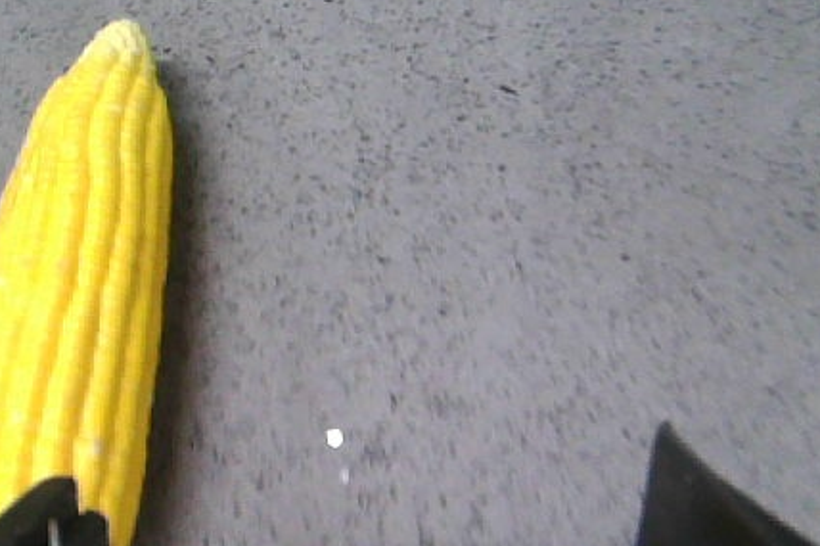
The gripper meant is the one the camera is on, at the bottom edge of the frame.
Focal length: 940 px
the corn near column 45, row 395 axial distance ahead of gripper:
9.6 centimetres
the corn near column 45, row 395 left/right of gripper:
Left
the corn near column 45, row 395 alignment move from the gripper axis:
Left by 7.4 centimetres and down by 3.1 centimetres
